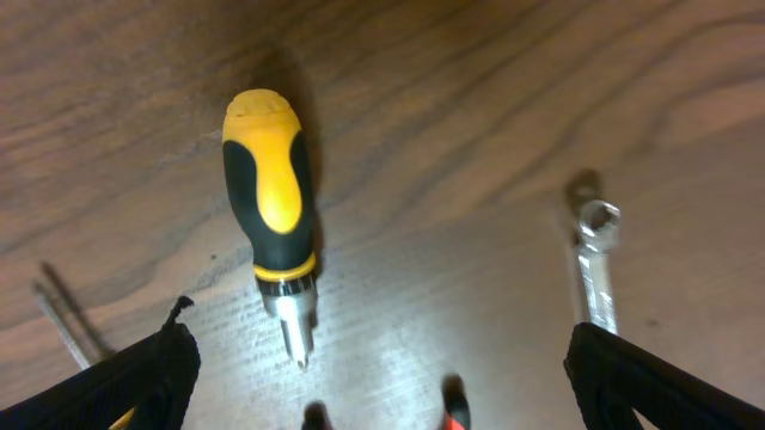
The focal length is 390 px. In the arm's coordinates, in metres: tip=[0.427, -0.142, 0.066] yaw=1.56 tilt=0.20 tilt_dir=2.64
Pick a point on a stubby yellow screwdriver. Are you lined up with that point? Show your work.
Stubby yellow screwdriver: at (267, 166)
Where the gripper would land: (362, 249)
Error right in the image ≈ -0.032 m
Error up in the image ≈ 0.041 m
Image right, in the arm's axes = (cos(yaw), sin(yaw)) = (cos(1.56), sin(1.56)) = (0.011, 1.000)
Image up, in the arm's axes = (-sin(yaw), cos(yaw)) = (-1.000, 0.011)
Move = error right × image right + error up × image up = -0.032 × (0.011, 1.000) + 0.041 × (-1.000, 0.011) = (-0.041, -0.032) m
Target = tip + move = (0.427, -0.142) + (-0.041, -0.032) = (0.386, -0.174) m
Length of the move = √((-0.041)² + (-0.032)²) = 0.052 m
Lined up (within 0.02 m)? 0.052 ≥ 0.02, so no
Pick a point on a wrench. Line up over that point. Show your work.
Wrench: at (599, 214)
Where the gripper would land: (362, 249)
Error right in the image ≈ 0.105 m
Error up in the image ≈ 0.015 m
Image right, in the arm's axes = (cos(yaw), sin(yaw)) = (cos(1.56), sin(1.56)) = (0.011, 1.000)
Image up, in the arm's axes = (-sin(yaw), cos(yaw)) = (-1.000, 0.011)
Move = error right × image right + error up × image up = 0.105 × (0.011, 1.000) + 0.015 × (-1.000, 0.011) = (-0.014, 0.105) m
Target = tip + move = (0.427, -0.142) + (-0.014, 0.105) = (0.413, -0.037) m
Length of the move = √((-0.014)² + 0.105²) = 0.106 m
Already lined up (within 0.02 m)? 0.106 ≥ 0.02, so no
